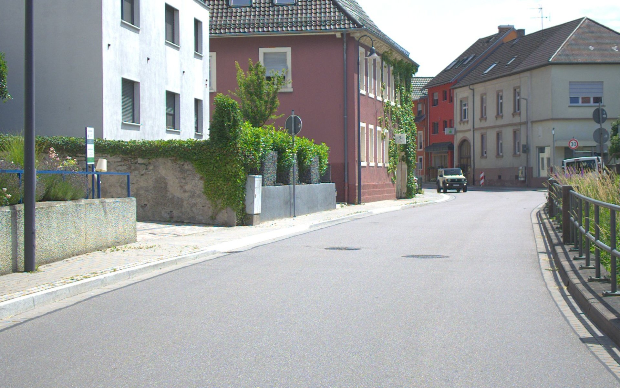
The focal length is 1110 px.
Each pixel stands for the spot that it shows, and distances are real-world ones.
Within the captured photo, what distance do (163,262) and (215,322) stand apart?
5.69 metres

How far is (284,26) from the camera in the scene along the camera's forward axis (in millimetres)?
46584

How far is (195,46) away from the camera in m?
38.5

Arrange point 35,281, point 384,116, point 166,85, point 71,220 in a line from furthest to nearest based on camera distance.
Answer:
point 384,116 > point 166,85 > point 71,220 > point 35,281

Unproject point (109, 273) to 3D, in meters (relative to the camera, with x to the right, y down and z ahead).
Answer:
(-2.62, 1.09, 14.60)

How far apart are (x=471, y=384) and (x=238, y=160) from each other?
20.2 meters

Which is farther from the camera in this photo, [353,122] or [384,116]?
[384,116]

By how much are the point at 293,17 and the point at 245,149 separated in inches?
793

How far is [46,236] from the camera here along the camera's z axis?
15.3 meters

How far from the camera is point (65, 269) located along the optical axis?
14.8 meters

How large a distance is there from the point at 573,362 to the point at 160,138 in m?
26.4

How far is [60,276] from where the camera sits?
45.8 feet

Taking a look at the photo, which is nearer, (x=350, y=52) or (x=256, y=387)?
(x=256, y=387)

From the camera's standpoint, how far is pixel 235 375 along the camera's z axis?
8144 millimetres

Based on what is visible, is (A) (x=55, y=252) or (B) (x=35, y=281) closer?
(B) (x=35, y=281)

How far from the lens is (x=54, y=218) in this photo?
51.2 feet

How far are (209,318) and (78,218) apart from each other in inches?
242

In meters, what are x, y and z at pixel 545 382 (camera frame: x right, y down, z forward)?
(1.70, 1.37, 7.89)

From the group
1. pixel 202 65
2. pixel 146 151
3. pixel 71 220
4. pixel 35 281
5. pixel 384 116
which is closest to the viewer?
pixel 35 281

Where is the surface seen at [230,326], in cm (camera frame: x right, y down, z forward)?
(-75, 131, 1071)

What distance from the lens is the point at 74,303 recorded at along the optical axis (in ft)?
40.0

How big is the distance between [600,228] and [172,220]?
14.0 meters

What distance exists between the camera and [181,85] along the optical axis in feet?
120
